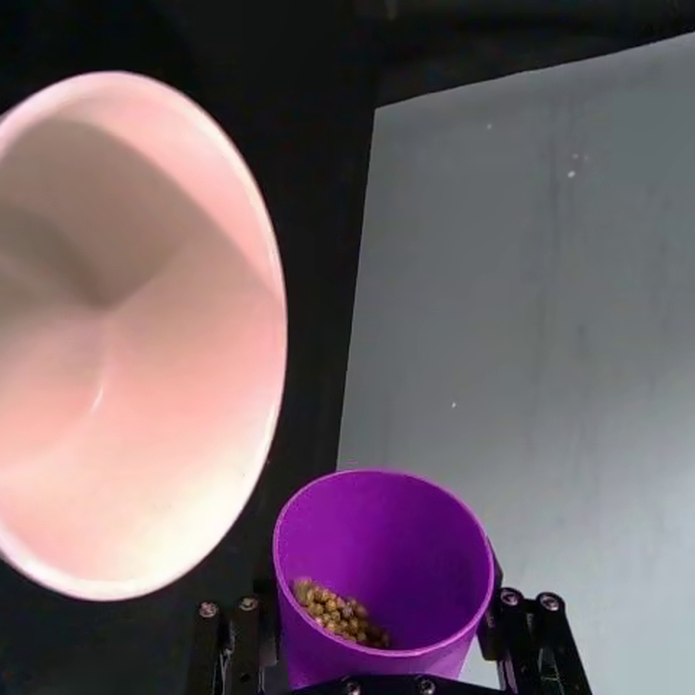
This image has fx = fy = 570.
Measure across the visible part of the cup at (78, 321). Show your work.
Physical size ≈ 11.3 cm
Edge pixels: (78, 77), (78, 597)
Apparent size = 597 - 77 = 520 px
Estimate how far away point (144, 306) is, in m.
0.220
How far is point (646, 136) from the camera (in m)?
0.744
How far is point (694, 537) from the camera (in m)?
0.621
